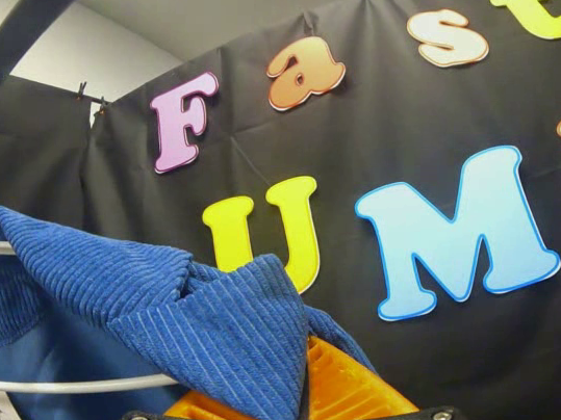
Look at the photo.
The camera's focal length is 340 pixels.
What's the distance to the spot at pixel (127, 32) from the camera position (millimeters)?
1986 millimeters.
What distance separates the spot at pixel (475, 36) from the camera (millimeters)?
595 millimeters.
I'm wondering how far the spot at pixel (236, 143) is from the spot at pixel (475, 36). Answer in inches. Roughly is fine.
28 inches.
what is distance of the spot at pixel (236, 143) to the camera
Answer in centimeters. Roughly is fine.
89 centimeters.
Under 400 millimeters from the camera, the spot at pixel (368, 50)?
No.
